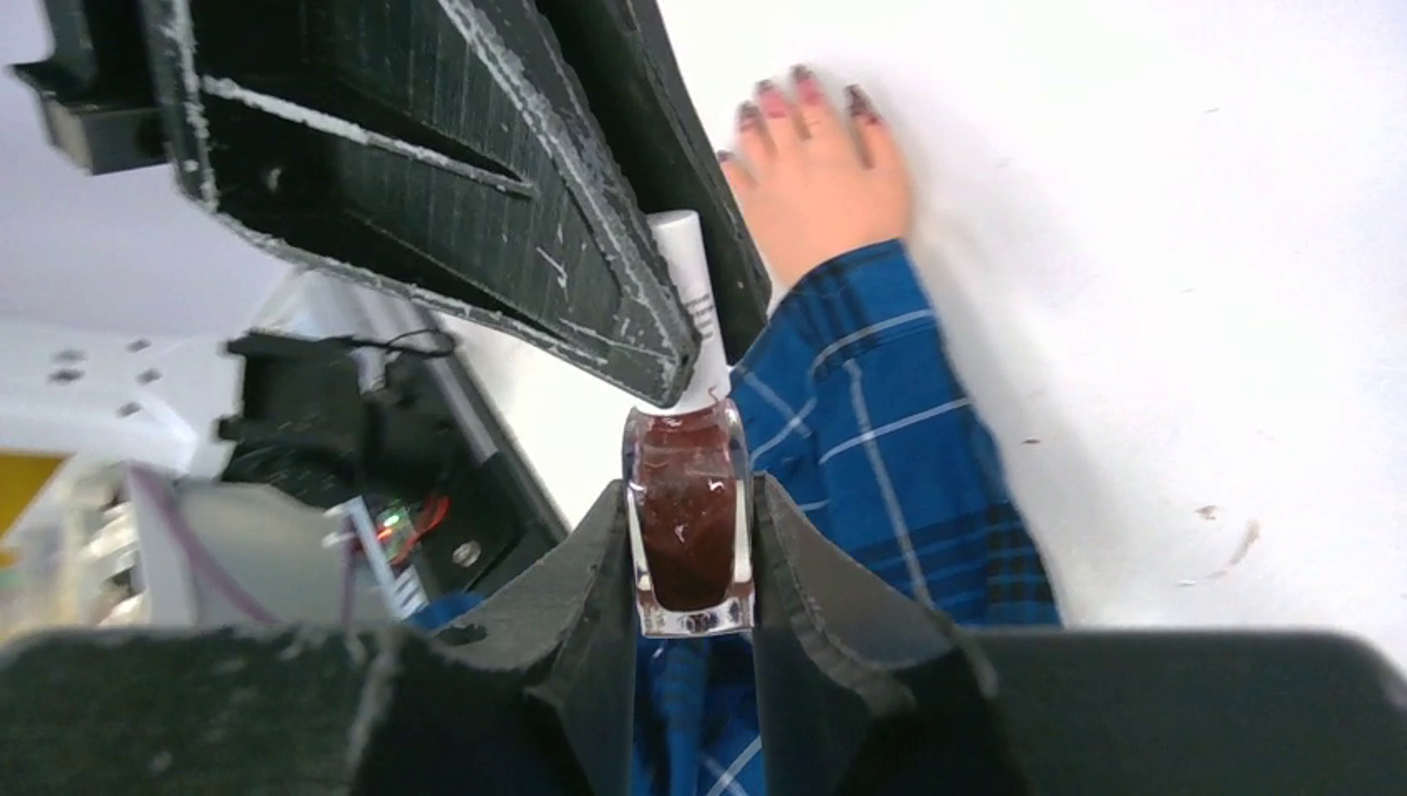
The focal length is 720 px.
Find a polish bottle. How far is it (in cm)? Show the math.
Pixel: (686, 446)
Edge pixels: (679, 211), (692, 635)
Apparent size = √((692 - 679)² + (635 - 211)²) = 424 px
Actual size ≈ 6.8 cm
Distance = focal length × actual size / apparent size = 720 × 6.8 / 424 = 11.5 cm
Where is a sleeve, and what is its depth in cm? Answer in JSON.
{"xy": [866, 431], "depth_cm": 29.7}
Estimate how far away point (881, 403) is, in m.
0.296
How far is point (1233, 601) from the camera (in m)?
0.263
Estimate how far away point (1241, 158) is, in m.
0.302
